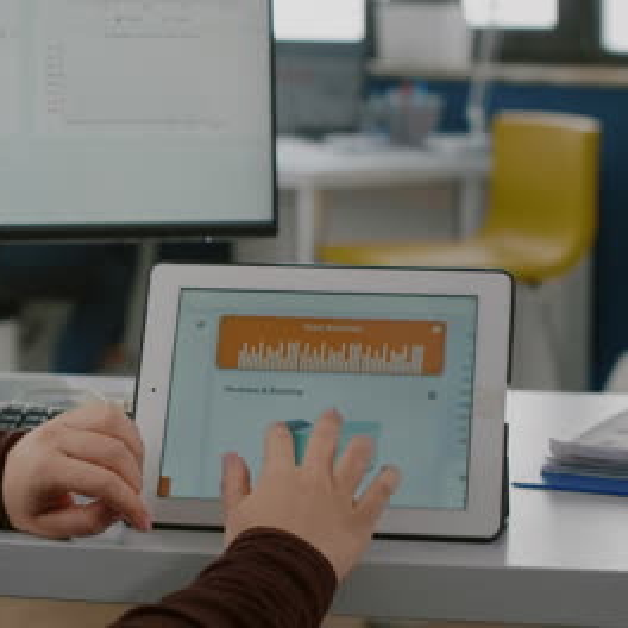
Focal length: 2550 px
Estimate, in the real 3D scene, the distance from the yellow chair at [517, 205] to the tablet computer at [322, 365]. Around 9.8 feet, point to point.
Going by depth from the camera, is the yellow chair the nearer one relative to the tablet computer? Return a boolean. false
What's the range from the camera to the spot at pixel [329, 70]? Depth: 15.9 feet.
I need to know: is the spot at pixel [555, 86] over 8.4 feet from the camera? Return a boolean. true
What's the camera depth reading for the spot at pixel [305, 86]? About 16.1 feet.
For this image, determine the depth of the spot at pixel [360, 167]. It's about 14.7 feet away.
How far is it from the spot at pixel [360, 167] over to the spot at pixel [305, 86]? Looks like 1.5 feet.
